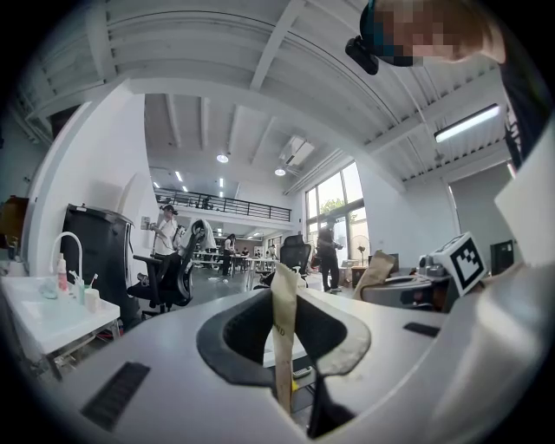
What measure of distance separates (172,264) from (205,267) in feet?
16.53

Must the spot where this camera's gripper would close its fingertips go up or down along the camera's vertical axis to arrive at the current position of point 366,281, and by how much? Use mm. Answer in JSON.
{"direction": "down", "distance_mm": 40}

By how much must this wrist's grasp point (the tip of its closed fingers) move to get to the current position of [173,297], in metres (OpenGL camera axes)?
(-0.939, -0.610, -0.757)

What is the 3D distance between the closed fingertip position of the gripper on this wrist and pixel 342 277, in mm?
4076

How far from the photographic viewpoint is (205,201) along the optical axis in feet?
18.49

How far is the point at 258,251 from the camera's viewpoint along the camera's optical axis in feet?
22.69

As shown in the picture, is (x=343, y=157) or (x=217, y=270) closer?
(x=343, y=157)

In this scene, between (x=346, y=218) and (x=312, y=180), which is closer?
(x=346, y=218)

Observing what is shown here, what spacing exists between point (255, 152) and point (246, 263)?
510.4cm

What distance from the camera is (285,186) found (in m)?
7.35

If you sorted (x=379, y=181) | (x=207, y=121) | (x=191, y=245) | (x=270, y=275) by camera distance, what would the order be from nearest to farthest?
1. (x=191, y=245)
2. (x=270, y=275)
3. (x=379, y=181)
4. (x=207, y=121)

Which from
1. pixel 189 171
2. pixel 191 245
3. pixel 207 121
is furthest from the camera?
pixel 189 171

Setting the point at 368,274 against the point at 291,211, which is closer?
the point at 368,274

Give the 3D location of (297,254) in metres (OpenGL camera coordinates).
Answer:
(0.246, -0.433, -1.732)

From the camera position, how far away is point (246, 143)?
536.3cm

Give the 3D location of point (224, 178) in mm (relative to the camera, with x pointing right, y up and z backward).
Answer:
(-2773, 2262, -6152)

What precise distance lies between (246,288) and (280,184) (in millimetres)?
5844

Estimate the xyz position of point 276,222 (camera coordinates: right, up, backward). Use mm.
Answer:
(-134, 12, -6556)

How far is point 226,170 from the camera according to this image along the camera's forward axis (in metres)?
6.14

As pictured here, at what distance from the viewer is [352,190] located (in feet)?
14.04

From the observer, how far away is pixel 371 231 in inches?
128.21

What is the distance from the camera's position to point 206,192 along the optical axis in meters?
6.67

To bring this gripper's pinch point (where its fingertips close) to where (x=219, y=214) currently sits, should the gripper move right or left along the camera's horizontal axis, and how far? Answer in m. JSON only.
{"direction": "left", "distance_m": 2.644}

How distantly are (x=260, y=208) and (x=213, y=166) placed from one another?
3235 mm

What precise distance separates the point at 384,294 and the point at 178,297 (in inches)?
54.66

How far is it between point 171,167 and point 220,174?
99.72 inches

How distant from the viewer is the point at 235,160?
620.2 cm
